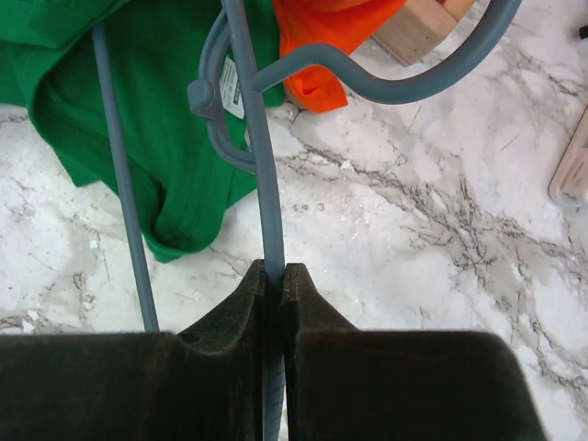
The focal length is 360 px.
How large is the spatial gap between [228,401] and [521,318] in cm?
32.8

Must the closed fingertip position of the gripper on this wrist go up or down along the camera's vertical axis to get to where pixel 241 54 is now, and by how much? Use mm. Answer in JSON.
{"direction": "up", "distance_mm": 79}

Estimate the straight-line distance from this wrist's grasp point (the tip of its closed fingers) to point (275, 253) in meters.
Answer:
0.021

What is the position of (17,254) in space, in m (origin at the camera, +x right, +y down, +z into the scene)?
(-0.197, 0.023, 0.254)

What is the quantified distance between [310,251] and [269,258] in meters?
0.151

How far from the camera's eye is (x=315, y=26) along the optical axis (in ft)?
0.696

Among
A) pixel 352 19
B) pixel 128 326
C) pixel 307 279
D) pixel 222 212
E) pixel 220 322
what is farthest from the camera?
pixel 128 326

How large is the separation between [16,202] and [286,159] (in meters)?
0.192

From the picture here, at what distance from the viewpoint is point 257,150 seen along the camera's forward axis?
0.129m

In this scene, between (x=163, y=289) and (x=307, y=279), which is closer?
(x=307, y=279)

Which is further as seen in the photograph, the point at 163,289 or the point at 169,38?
the point at 163,289

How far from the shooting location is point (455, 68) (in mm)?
96

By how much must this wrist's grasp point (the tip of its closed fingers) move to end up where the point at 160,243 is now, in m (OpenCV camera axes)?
(-0.078, -0.005, 0.076)

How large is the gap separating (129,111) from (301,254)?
15.3 centimetres

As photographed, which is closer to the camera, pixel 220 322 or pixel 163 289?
pixel 220 322

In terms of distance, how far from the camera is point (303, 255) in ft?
0.912

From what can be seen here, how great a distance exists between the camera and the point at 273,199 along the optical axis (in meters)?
0.129

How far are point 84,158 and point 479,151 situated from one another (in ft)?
0.946

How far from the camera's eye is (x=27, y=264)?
255 mm

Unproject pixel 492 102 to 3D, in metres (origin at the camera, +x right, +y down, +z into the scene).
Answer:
(0.156, -0.095, 0.283)

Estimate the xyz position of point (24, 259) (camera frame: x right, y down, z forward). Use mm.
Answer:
(-193, 27, 255)

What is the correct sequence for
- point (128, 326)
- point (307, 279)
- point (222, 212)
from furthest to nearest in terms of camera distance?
point (128, 326), point (222, 212), point (307, 279)

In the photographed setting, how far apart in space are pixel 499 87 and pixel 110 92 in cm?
28.0

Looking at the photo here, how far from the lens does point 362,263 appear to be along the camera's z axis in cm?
28.4

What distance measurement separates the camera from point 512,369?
33 millimetres

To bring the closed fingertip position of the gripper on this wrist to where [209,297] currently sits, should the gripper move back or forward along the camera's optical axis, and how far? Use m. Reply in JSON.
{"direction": "forward", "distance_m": 0.124}

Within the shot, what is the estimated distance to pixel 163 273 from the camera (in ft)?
0.876
